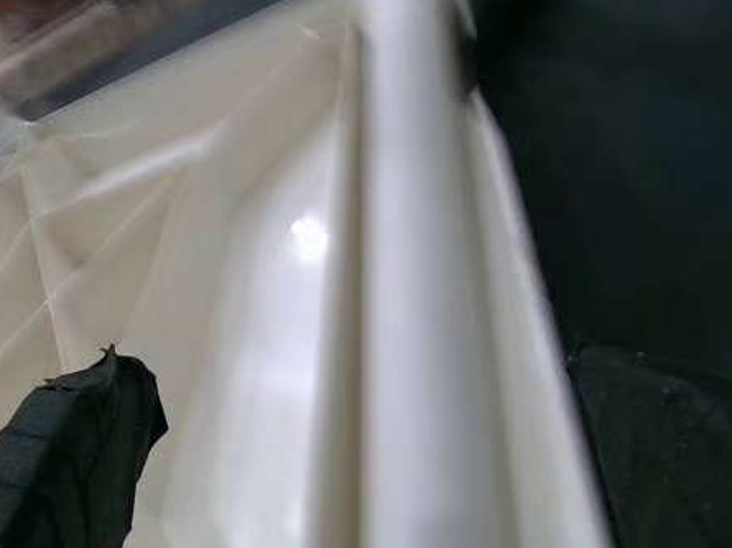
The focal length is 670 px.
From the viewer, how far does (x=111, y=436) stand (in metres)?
0.083

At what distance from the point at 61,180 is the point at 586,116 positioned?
0.304 meters

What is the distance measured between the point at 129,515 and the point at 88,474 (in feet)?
0.061

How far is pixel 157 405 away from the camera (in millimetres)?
101

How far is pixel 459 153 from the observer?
199 mm

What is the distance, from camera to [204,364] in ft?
0.730

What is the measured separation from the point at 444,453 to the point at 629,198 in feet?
0.389

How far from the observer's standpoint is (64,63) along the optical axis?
101.8cm

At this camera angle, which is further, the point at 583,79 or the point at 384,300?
the point at 583,79

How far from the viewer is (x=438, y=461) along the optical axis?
0.125 m

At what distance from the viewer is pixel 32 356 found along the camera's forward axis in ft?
0.770

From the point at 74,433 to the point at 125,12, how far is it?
1.078 metres

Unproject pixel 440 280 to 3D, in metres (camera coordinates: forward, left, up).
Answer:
(0.159, -0.017, -0.002)

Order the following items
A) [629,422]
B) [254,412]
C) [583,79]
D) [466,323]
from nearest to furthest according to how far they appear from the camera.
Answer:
[629,422], [466,323], [254,412], [583,79]

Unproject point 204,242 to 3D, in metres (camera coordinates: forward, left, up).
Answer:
(0.266, 0.064, 0.013)

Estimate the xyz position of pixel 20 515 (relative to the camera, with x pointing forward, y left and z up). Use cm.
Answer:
(6.0, 3.2, -2.3)

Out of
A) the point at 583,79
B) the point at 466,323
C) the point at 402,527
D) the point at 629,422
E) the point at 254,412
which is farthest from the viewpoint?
the point at 583,79

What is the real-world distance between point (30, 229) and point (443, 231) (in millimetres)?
232

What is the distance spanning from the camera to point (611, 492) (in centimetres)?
9.2

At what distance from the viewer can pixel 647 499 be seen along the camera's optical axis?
3.27 inches

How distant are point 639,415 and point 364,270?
4.04 inches

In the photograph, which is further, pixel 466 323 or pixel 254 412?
pixel 254 412

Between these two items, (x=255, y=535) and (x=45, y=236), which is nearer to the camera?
(x=255, y=535)
